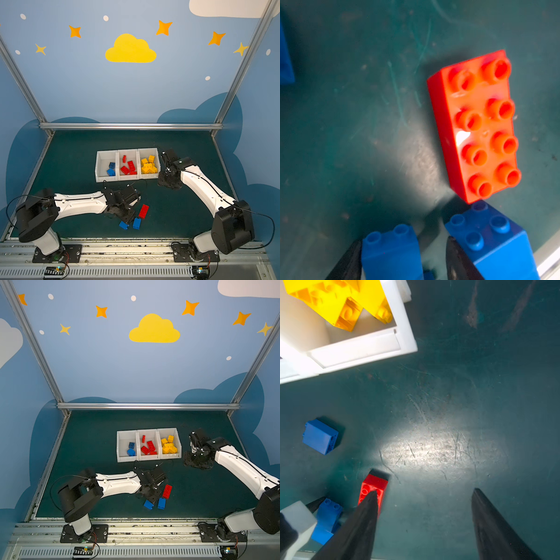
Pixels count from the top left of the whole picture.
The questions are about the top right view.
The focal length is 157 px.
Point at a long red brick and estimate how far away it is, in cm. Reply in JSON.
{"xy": [474, 126], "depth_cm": 7.7}
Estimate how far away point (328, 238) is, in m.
0.09
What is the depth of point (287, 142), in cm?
7.9
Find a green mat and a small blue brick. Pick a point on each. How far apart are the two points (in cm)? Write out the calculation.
Green mat: at (328, 145), depth ≈ 8.3 cm
Small blue brick: at (391, 254), depth ≈ 8.2 cm
Difference across the image ≈ 6.3 cm
Depth difference = 8.3 − 8.2 = 0.1 cm
Straight-line distance = √(difference across the image² + depth difference²) = √(6.3² + 0.1²) = 6.3 cm
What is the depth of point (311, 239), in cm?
9.2
